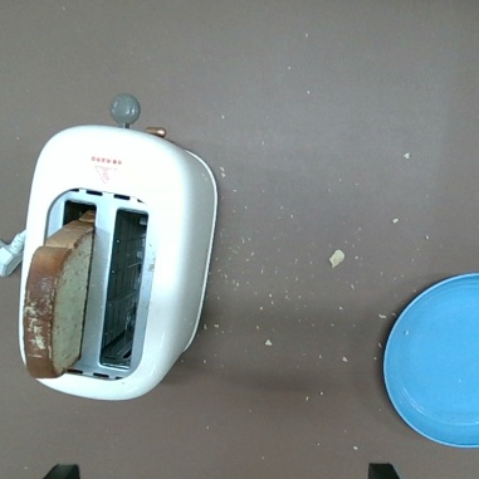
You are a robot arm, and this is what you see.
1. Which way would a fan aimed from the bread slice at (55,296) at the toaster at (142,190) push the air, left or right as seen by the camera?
right
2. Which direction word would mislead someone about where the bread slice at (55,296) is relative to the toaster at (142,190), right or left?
right
